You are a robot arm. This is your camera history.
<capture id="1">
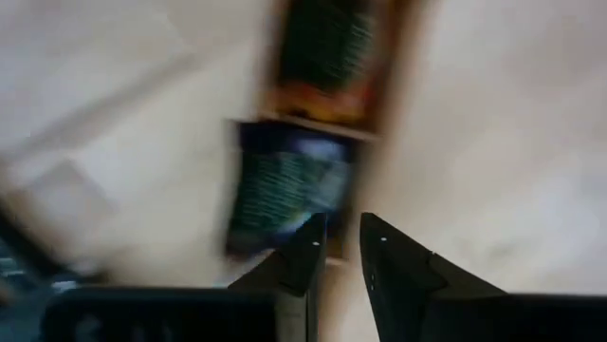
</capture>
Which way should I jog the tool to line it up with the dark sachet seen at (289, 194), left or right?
Left
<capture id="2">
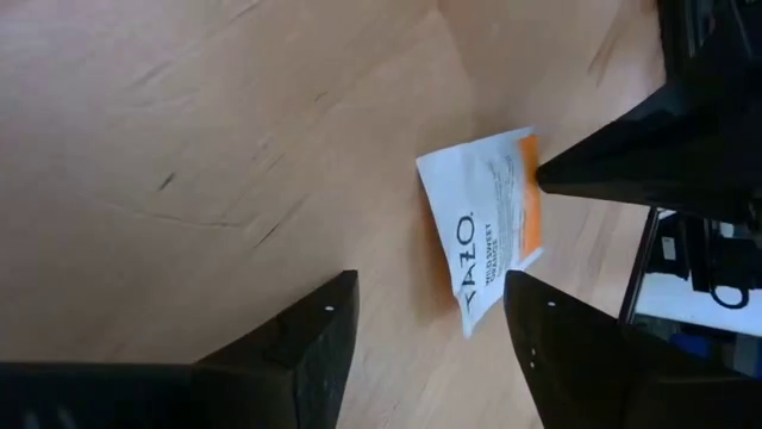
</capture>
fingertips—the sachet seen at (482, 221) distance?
42 millimeters
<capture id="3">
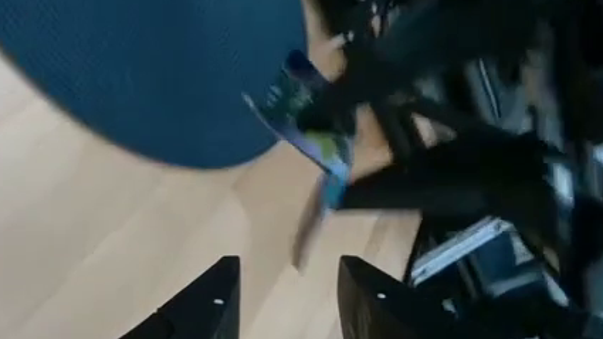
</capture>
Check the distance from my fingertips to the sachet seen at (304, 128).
79 millimeters
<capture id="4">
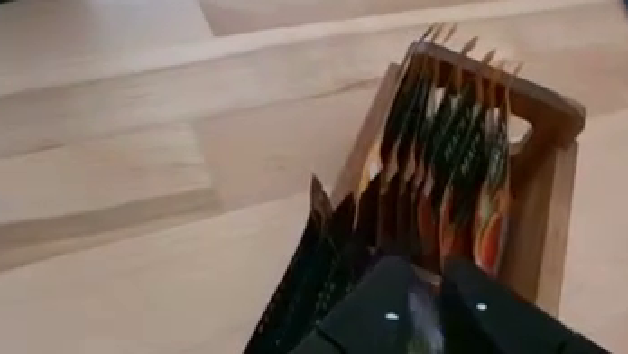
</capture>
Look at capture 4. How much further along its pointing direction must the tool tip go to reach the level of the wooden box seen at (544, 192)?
101 millimeters
